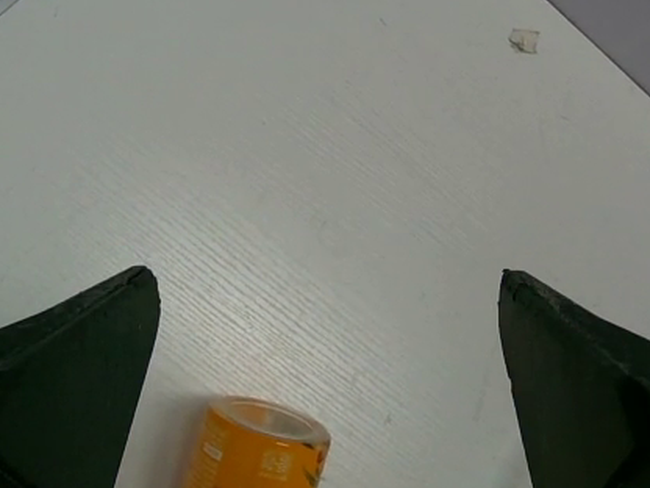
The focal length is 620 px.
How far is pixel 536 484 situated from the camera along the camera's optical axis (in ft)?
0.391

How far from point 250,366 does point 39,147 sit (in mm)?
168

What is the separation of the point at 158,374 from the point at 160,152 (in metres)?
0.126

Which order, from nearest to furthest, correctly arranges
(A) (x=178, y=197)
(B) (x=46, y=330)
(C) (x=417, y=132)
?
(B) (x=46, y=330) → (A) (x=178, y=197) → (C) (x=417, y=132)

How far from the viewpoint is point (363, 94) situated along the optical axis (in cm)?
41.2

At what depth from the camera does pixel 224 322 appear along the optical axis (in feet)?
1.162

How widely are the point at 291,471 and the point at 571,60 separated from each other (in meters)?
0.386

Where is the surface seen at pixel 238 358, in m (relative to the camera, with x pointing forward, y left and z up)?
(0.353, 0.049, -0.065)

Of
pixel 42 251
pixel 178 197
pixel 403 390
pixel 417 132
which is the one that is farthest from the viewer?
pixel 417 132

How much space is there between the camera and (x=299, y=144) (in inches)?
15.32

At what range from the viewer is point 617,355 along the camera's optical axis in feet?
0.291

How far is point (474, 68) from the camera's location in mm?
447

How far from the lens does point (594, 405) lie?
9.0cm

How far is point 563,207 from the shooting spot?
0.451m

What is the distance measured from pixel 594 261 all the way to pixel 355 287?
7.67 inches

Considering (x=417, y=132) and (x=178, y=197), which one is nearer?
(x=178, y=197)

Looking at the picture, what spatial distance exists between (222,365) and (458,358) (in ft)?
0.500

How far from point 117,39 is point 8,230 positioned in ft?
0.418

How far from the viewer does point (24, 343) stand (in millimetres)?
97

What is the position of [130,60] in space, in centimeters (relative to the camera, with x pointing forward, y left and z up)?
(36.3, 11.5, 10.9)

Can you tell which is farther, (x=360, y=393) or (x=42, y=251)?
(x=360, y=393)

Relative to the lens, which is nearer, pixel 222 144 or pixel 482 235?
pixel 222 144

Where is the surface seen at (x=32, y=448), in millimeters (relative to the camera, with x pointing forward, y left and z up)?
(95, 44, -31)
